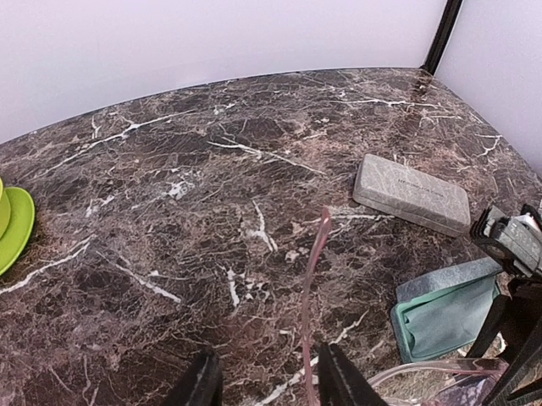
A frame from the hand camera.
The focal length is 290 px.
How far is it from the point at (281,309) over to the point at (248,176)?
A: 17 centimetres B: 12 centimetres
A
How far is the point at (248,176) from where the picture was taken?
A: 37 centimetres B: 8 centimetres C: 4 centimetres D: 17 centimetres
A
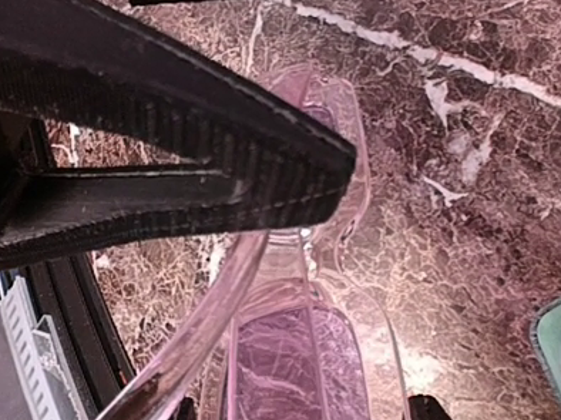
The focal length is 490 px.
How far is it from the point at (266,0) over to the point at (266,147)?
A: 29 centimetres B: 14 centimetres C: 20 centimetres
C
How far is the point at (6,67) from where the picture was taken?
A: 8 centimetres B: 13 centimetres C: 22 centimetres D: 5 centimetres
D
